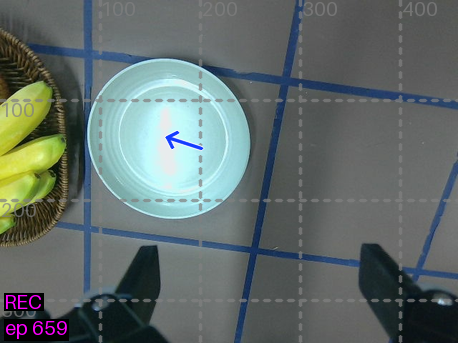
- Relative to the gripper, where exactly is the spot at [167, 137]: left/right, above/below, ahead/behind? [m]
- 0.101 m left, 0.025 m up, 0.270 m forward
